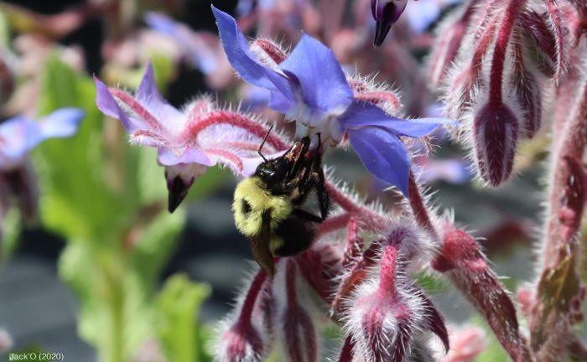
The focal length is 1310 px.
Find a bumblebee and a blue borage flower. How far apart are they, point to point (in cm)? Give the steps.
Bumblebee: at (281, 203), depth ≈ 13.7 cm
Blue borage flower: at (326, 101), depth ≈ 13.3 cm
Difference across the image ≈ 1.1 cm
Depth difference = 13.7 - 13.3 = 0.4 cm
Total distance = √(difference across the image² + depth difference²) = √(1.1² + 0.4²) = 1.2 cm
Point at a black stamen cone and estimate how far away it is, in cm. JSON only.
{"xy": [176, 193], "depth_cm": 14.5}
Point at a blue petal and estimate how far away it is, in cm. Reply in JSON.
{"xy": [387, 121], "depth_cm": 13.0}
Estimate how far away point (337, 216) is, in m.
0.148
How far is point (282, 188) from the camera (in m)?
0.137
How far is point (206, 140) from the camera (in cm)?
14.7
